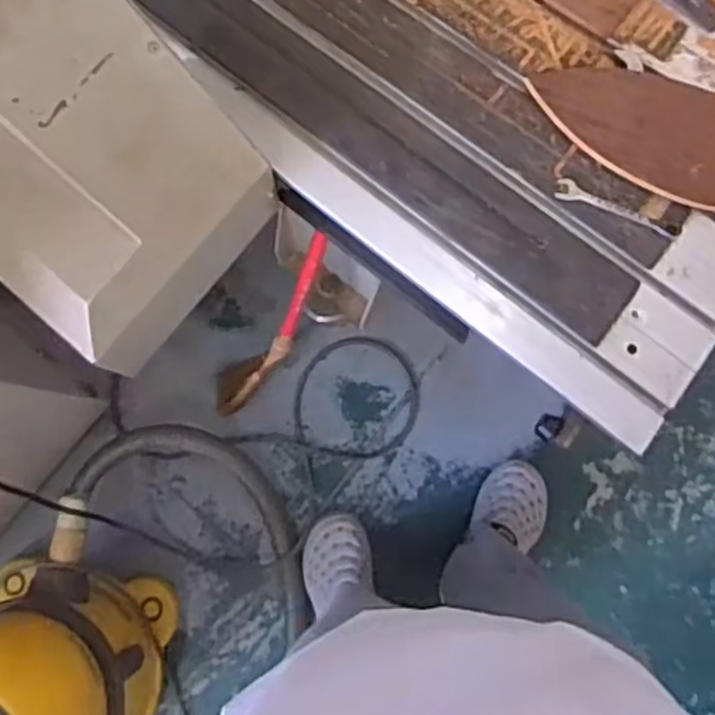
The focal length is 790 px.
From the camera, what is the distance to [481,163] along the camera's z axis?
0.822 m

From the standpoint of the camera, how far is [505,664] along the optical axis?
0.485 m

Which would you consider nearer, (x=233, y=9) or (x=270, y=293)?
(x=233, y=9)

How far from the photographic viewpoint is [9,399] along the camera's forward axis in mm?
1164

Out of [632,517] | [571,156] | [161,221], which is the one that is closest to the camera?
[161,221]

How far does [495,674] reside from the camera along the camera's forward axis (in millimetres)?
476

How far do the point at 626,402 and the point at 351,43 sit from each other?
47.4 centimetres

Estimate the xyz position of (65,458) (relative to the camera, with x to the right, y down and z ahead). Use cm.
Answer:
(-49.4, 16.0, 137.6)

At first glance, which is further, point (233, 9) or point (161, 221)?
point (233, 9)

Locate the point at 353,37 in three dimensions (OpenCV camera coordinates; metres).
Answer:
(-0.003, -0.363, 0.839)

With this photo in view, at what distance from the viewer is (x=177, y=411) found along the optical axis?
1.509 m

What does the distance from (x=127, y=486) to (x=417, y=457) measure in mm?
532

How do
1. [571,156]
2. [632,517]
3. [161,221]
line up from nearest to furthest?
1. [161,221]
2. [571,156]
3. [632,517]

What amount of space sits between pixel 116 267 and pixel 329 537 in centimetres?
86.7

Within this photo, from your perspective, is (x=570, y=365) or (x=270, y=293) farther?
(x=270, y=293)

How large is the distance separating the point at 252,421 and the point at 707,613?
33.82 inches

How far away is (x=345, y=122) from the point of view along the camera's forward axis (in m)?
0.825

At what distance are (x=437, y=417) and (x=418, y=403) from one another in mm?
42

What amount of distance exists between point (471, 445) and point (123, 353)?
880mm

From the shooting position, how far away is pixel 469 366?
1527 millimetres

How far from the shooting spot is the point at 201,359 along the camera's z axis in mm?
1576

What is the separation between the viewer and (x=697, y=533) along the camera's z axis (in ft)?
5.019

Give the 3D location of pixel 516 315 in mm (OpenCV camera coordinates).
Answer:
(159, -47, 809)
